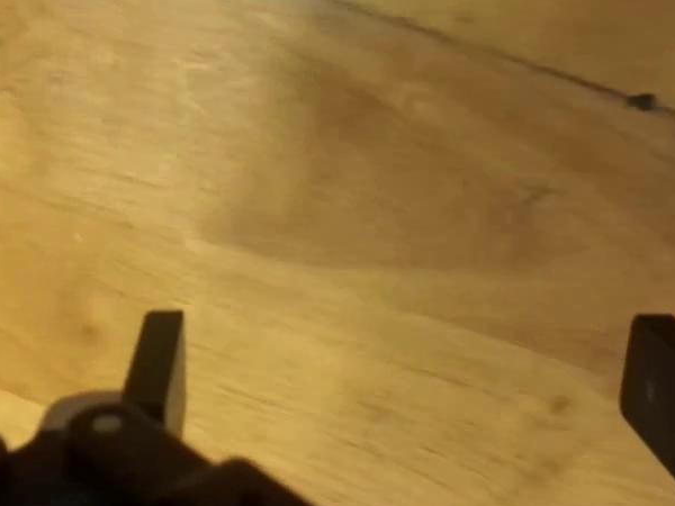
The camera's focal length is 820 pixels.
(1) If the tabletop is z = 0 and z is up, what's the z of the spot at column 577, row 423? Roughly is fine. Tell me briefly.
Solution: It's 0 cm up.
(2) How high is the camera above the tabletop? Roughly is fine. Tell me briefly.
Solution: The camera is at 21 cm.
